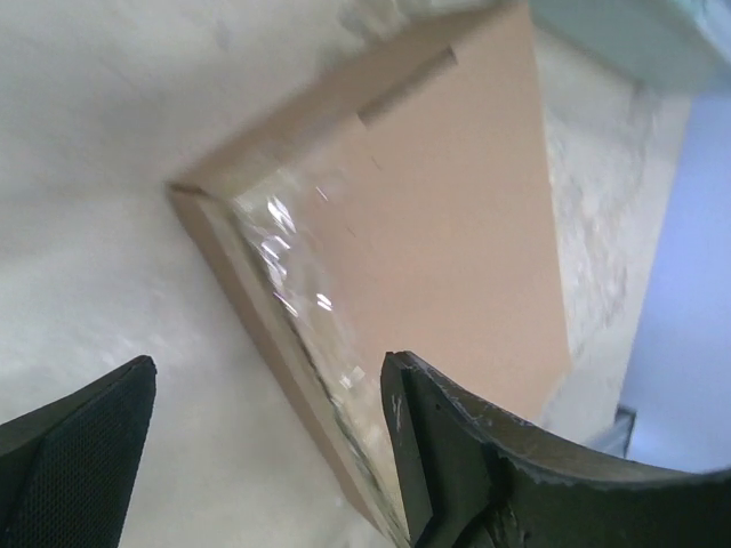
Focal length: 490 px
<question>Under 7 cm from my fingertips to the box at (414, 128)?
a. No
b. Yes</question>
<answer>a</answer>
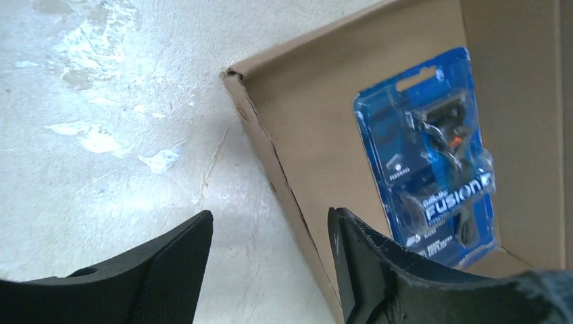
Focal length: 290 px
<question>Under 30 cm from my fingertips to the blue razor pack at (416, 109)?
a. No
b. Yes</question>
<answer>b</answer>
